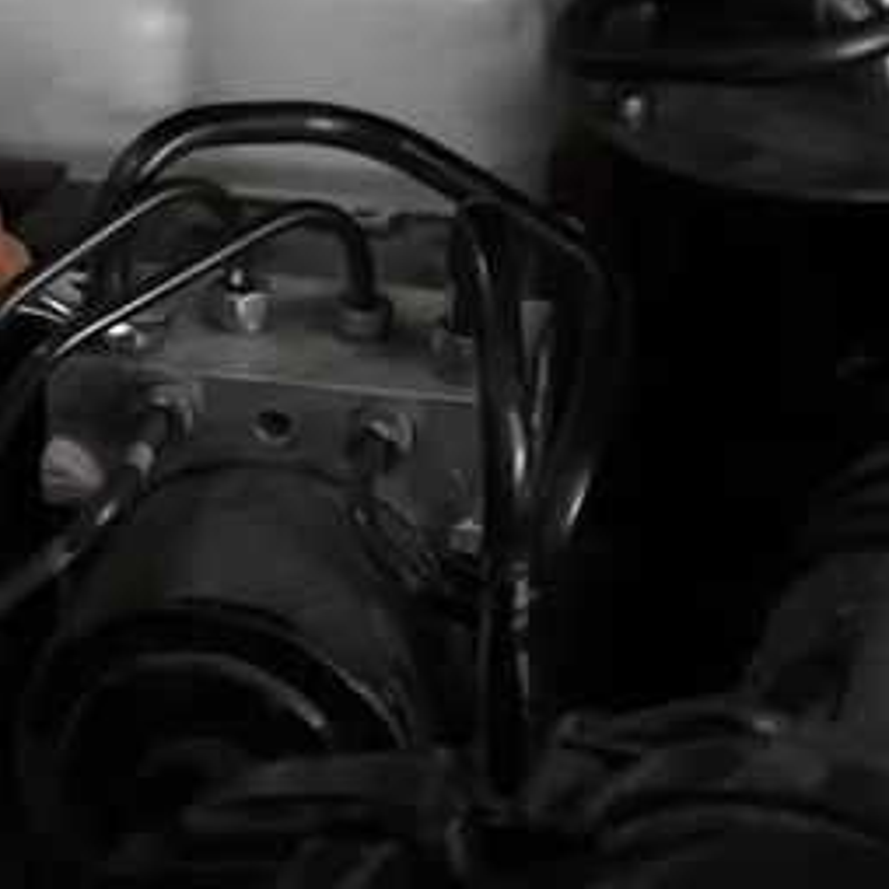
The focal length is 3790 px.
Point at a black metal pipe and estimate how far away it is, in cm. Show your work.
Pixel: (456, 187)
Edge pixels: (225, 103), (610, 411)
Apparent span = √((610 - 225)² + (411 - 103)²) = 493 px
Actual span ≈ 13.4 cm
Distance from the camera = focal length × actual span / apparent span = 3790 × 13.4 / 493 = 103.0 cm
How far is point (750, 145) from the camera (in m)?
1.120
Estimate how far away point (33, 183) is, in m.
1.214
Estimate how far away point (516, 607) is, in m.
0.962
